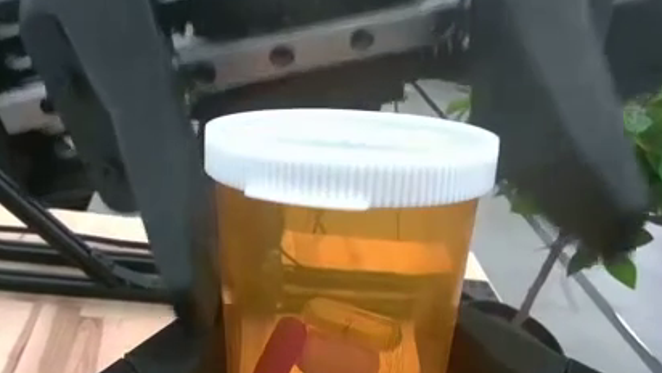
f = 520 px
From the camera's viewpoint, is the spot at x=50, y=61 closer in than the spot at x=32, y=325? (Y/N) Y.
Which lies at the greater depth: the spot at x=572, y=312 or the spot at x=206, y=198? The spot at x=572, y=312.
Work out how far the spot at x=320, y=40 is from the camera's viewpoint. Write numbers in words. Five inches.
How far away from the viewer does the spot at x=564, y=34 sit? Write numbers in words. Four inches.
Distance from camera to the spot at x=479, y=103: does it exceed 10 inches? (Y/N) N.
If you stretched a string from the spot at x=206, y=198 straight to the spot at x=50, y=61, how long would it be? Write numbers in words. Two inches.
